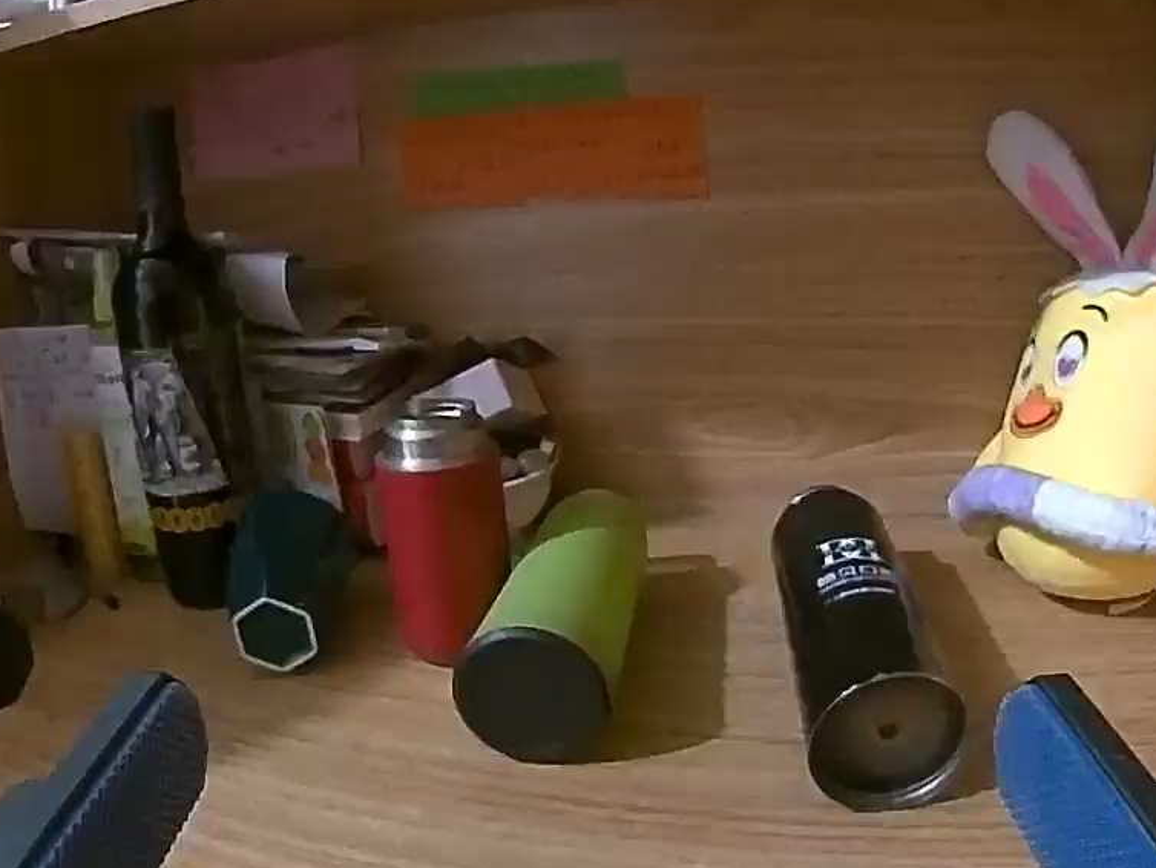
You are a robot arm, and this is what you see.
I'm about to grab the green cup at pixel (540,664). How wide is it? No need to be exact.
6 centimeters.

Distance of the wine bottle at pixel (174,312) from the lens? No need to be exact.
49 centimeters.

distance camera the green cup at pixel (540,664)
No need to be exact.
37 centimeters.

